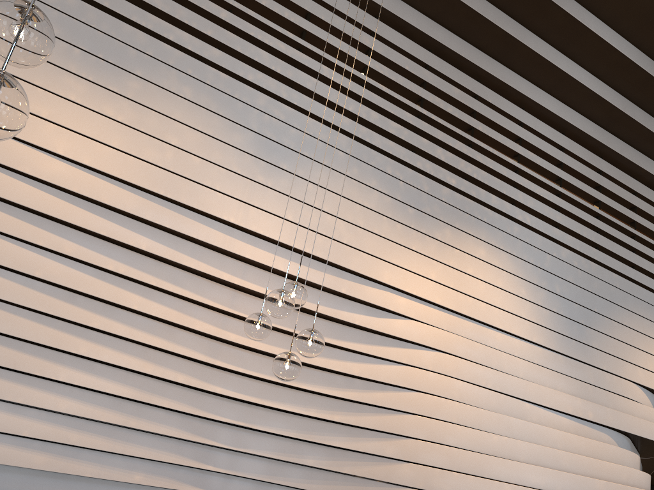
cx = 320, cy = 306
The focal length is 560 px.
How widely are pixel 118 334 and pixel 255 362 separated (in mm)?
1008

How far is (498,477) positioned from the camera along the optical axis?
4313 millimetres

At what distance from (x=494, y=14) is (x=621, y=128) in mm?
2004

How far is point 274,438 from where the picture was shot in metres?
4.37

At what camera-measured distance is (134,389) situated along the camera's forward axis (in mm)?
3761

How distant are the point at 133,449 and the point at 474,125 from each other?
13.1 feet

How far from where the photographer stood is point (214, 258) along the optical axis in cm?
384

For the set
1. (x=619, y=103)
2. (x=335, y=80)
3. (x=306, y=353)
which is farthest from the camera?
(x=619, y=103)

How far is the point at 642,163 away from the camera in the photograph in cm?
613

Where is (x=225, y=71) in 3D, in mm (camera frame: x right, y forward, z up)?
(-676, 4020, 1673)

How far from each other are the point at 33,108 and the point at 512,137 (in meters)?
4.22

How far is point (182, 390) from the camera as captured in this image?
3991 millimetres

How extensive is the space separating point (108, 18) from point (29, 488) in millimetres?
3029

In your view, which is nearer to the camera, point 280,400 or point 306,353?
point 306,353

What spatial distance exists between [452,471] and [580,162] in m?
3.64

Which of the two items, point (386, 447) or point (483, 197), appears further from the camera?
point (483, 197)

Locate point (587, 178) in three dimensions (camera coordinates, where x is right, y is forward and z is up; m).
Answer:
(2.81, 5.91, 1.33)

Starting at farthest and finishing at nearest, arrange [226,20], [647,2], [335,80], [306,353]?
[647,2] → [335,80] → [226,20] → [306,353]

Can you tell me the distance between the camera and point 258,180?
3959 mm

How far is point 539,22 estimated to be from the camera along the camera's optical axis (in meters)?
5.03

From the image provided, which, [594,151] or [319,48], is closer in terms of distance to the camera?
[319,48]

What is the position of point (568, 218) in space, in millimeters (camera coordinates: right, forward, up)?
(2432, 5530, 859)

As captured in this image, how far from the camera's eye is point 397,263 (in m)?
4.43
